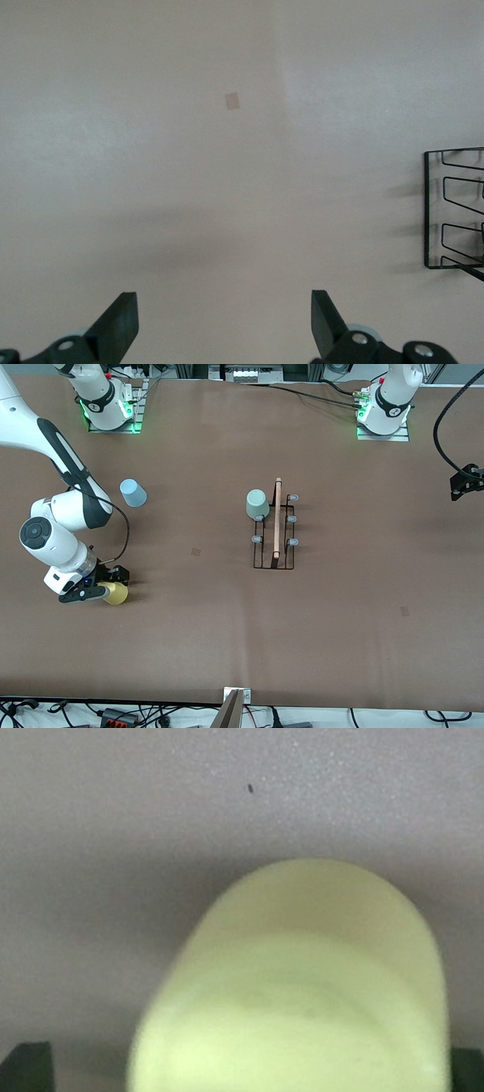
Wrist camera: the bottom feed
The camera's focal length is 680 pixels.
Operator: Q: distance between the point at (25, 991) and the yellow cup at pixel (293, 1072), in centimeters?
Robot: That's roughly 12.0 centimeters.
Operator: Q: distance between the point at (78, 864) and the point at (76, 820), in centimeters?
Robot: That's roughly 1.3 centimeters.
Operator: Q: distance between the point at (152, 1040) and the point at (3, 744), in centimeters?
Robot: That's roughly 12.3 centimeters.
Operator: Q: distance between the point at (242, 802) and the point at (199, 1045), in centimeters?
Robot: That's roughly 9.4 centimeters.
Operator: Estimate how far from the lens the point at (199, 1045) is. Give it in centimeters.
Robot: About 12.3 centimeters from the camera.
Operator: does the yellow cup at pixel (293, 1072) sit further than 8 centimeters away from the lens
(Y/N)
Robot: Y
